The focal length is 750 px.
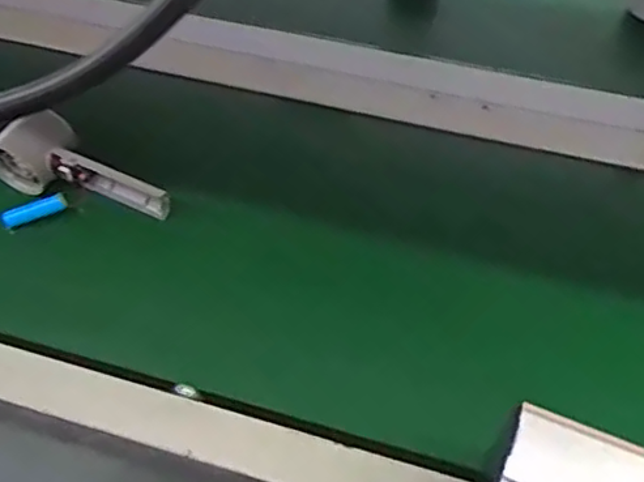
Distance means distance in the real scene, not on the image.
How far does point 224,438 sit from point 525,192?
1.158 ft

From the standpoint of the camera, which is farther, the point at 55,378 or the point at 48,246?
the point at 48,246

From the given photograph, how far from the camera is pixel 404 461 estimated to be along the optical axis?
0.51 m

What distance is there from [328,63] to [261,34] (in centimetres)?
7.0

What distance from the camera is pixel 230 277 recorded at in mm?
638

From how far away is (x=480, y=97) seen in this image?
26.77 inches

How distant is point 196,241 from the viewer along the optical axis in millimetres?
630

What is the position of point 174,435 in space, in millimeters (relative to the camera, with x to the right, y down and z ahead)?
(-102, 134, 521)

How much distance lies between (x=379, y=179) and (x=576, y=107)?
0.622 feet

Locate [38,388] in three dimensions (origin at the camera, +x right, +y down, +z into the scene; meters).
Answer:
(-0.205, 0.106, 0.541)

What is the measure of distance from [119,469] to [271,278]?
20.4 centimetres

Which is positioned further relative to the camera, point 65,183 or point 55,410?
point 65,183

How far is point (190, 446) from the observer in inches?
20.26

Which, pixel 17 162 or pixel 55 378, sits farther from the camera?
pixel 17 162

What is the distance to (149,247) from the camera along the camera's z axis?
624mm

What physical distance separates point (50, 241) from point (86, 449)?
183 millimetres

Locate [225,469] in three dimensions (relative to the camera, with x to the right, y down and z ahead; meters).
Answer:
(-0.065, 0.153, 0.507)

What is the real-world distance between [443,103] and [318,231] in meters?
0.17

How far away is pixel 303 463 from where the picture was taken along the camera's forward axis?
1.669 feet

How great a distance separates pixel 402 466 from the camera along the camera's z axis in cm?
50.8

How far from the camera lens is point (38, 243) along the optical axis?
61.5cm

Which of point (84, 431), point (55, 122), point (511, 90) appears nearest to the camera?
point (84, 431)

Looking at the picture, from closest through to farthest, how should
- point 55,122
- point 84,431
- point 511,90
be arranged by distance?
point 84,431 < point 55,122 < point 511,90
